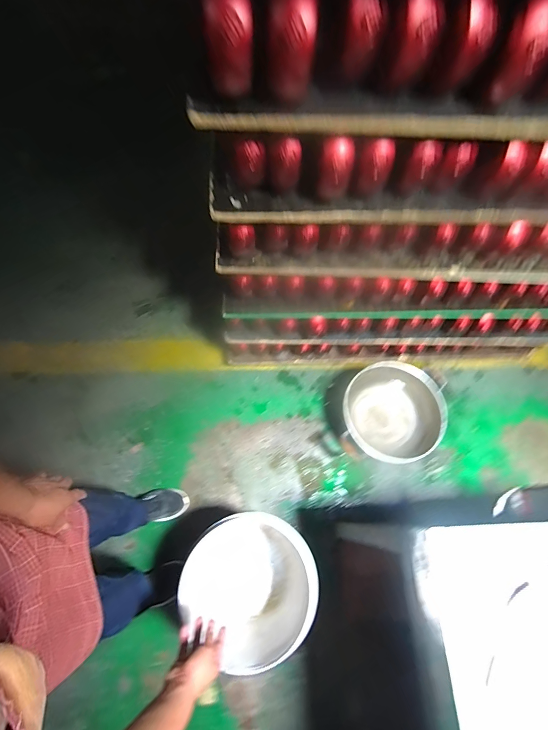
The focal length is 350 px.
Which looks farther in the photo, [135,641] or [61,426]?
[61,426]

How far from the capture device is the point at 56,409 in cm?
127.2

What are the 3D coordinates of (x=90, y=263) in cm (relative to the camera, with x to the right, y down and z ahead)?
(-76.3, -42.2, 144.6)

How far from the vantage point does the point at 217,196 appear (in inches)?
26.08

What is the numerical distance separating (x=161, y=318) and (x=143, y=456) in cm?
58.0

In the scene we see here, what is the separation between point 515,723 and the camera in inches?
18.80

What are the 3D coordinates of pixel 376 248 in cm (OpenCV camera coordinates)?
(24.5, -27.8, 82.6)

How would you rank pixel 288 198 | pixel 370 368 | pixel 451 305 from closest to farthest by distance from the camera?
pixel 288 198 < pixel 451 305 < pixel 370 368

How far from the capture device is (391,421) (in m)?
1.231

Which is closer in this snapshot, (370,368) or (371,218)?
(371,218)

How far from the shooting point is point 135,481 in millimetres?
1192

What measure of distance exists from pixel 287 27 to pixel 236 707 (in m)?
1.502

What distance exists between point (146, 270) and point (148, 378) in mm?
494

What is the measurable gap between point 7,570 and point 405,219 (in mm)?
838

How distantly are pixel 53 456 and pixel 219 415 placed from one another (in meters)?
0.580

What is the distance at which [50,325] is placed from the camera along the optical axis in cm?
144.0

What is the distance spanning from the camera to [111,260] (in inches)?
57.60

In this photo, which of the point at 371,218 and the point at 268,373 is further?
the point at 268,373

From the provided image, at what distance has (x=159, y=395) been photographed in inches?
52.38

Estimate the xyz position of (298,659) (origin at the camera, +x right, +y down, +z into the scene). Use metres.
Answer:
(0.073, 0.881, 1.036)

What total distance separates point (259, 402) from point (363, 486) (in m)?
0.486

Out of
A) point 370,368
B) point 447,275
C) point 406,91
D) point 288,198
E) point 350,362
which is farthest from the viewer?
point 350,362

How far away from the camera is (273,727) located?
98.0 centimetres
